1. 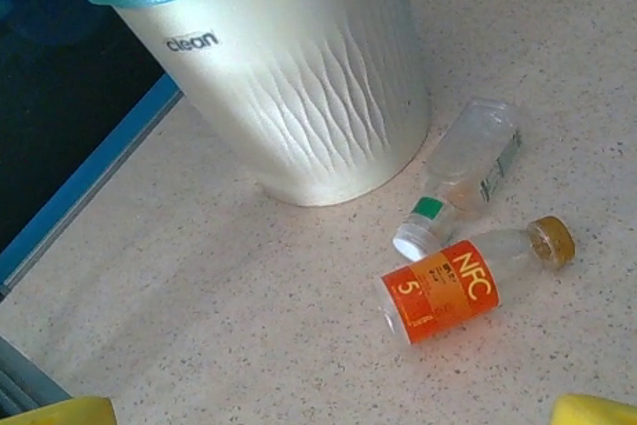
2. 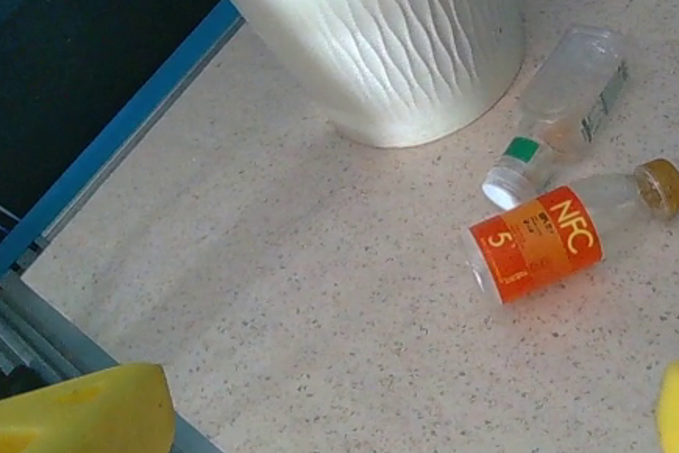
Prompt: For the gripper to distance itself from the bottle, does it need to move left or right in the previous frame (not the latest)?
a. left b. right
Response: a.

